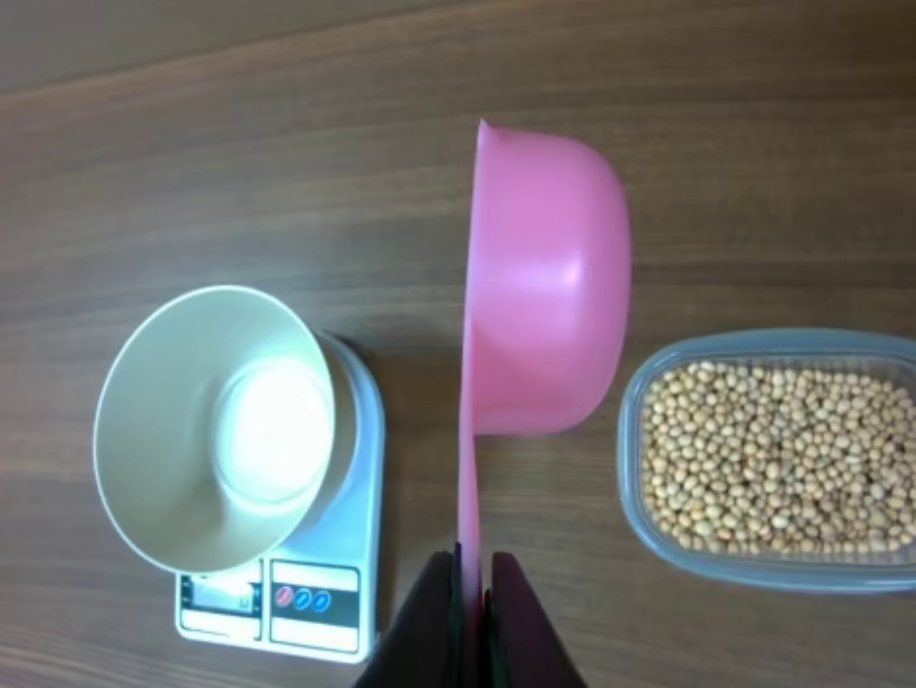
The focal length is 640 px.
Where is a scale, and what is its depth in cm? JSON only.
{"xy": [288, 604], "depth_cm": 41.9}
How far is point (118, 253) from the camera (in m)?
0.55
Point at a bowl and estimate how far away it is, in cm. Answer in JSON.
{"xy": [885, 358], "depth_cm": 29.8}
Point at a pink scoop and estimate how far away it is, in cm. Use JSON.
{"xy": [551, 247], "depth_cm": 9.7}
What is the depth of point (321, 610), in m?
0.41
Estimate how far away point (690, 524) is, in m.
0.31
